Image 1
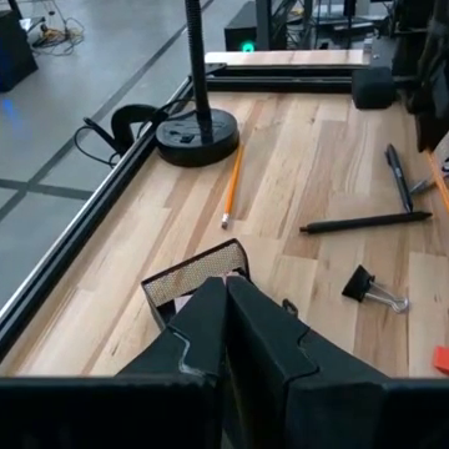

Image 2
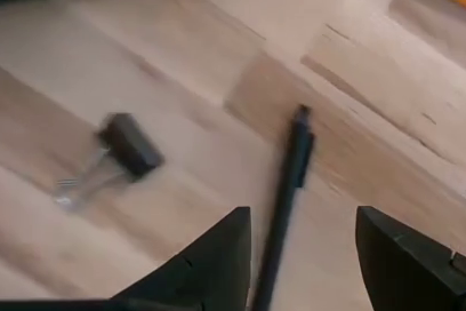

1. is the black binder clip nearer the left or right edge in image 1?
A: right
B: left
A: right
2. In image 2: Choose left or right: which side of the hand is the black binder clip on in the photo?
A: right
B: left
B: left
